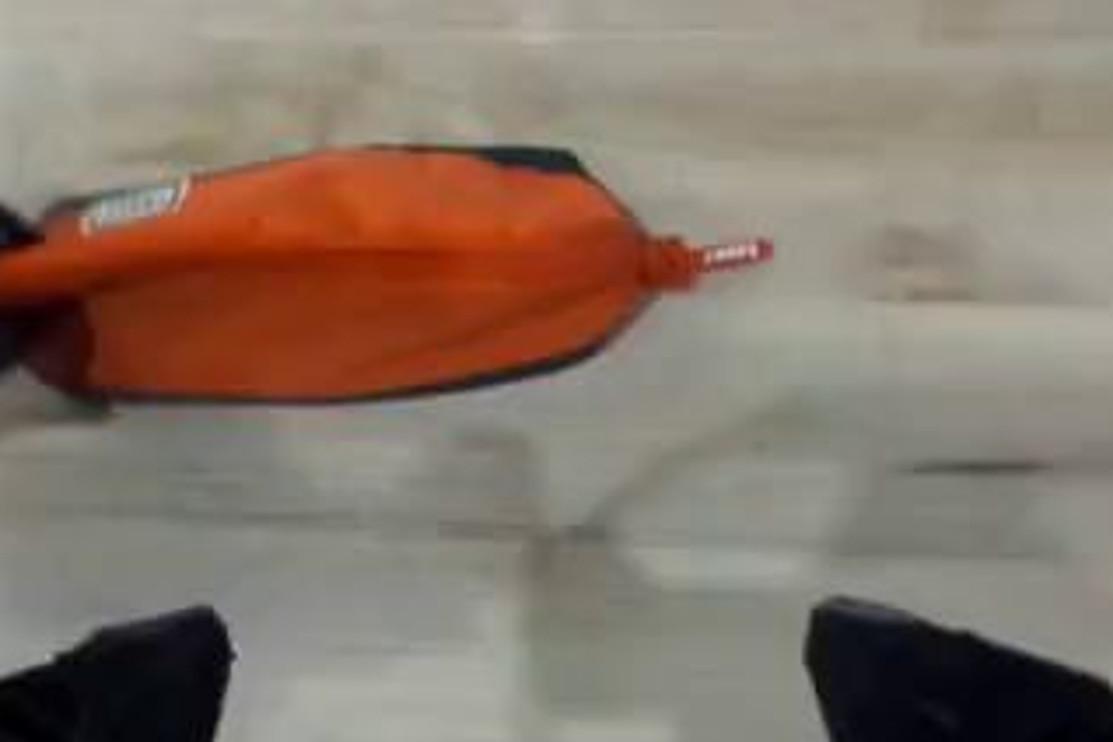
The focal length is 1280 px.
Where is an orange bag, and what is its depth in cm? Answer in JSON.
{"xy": [365, 271], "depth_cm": 39.2}
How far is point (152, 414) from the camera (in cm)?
49.1
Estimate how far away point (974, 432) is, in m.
0.461
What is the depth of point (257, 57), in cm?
48.2
